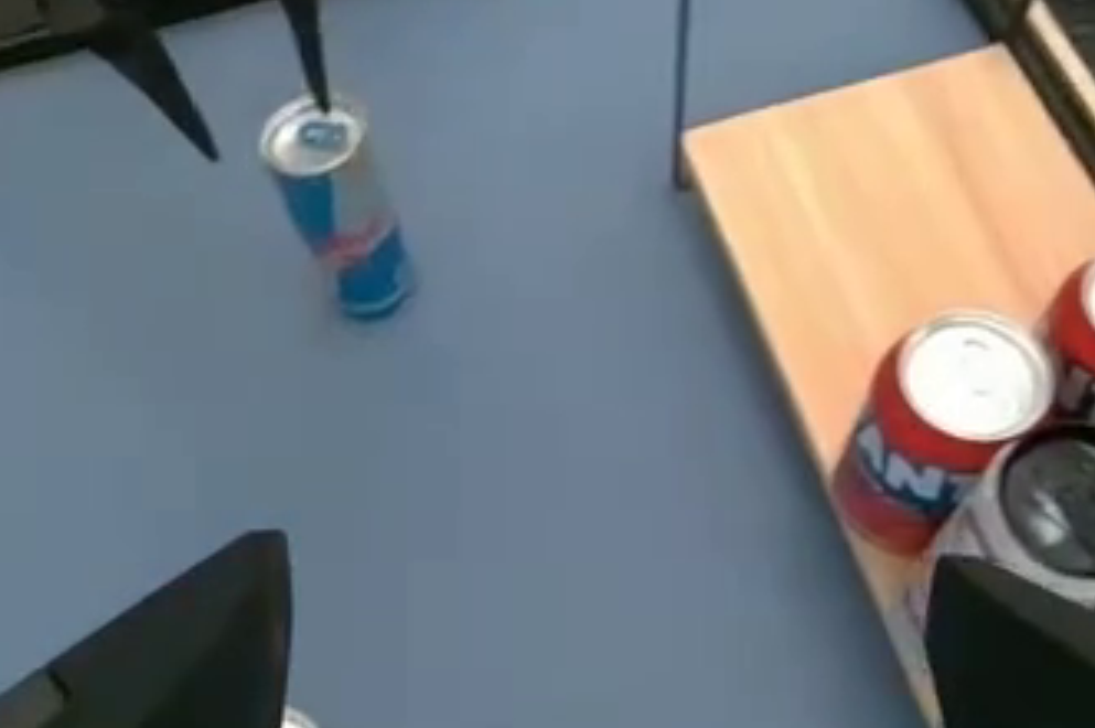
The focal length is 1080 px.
what is distance of the blue can at (319, 157) to the camera
=> 0.519 m
Compared to 0.03 m, is the blue can at (319, 157) wider?
=> yes
